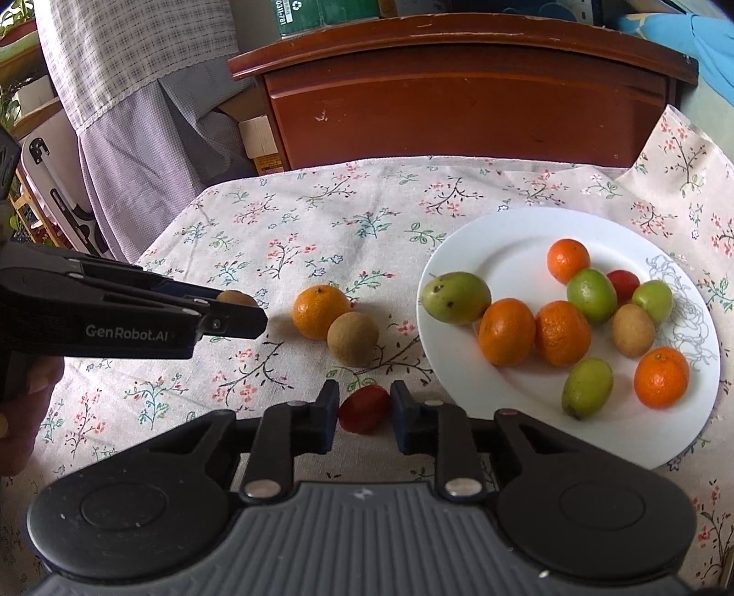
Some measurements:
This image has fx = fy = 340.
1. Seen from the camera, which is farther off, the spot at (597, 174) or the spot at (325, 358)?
the spot at (597, 174)
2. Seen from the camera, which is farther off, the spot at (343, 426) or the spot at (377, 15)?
the spot at (377, 15)
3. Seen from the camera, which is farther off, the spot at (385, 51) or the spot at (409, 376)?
the spot at (385, 51)
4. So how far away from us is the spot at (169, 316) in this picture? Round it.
around 11 cm
